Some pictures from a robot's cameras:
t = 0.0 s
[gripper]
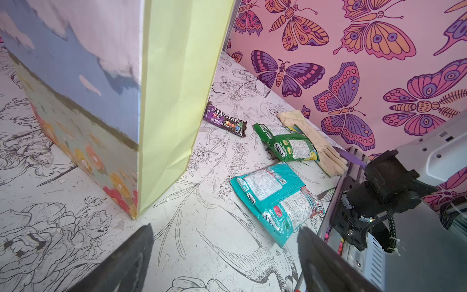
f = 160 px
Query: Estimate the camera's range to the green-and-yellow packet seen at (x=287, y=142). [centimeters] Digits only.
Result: 41.6
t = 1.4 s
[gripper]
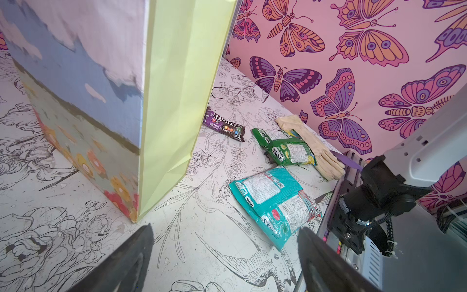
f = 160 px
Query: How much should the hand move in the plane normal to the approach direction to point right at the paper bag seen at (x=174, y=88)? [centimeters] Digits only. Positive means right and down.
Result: -4.3, -6.4
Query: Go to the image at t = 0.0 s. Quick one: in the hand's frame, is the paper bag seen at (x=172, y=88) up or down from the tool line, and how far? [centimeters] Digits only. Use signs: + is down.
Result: -6.5
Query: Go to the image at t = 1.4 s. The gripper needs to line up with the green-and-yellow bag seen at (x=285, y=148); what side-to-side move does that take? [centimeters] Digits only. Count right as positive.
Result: 15.2
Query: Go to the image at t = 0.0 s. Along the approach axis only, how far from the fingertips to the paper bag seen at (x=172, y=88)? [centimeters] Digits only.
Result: 7.5
